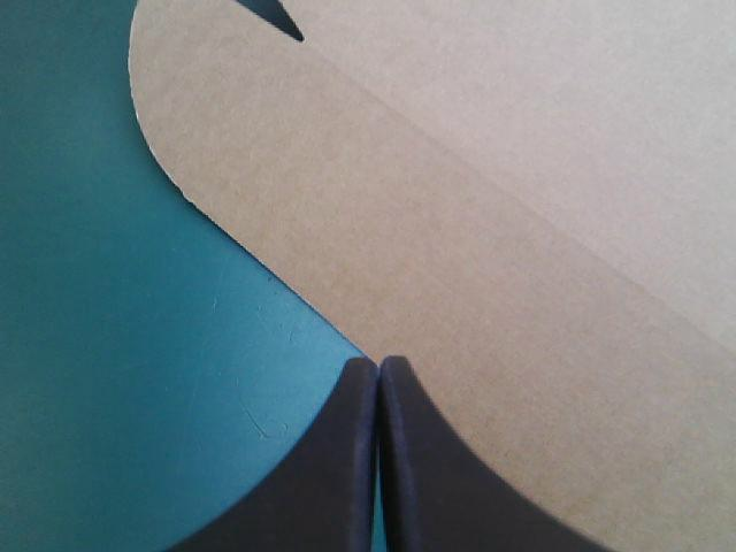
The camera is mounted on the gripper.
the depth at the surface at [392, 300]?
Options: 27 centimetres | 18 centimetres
27 centimetres
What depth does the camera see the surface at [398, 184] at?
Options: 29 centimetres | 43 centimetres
29 centimetres
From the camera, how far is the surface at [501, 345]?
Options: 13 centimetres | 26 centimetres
26 centimetres
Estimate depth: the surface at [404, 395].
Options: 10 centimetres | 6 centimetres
10 centimetres
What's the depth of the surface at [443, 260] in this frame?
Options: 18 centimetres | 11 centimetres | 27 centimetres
27 centimetres
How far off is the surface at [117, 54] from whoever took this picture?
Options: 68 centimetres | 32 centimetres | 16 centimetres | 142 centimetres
32 centimetres
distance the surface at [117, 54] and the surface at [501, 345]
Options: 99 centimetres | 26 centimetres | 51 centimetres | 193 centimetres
26 centimetres
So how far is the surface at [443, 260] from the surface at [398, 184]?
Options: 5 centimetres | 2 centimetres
5 centimetres
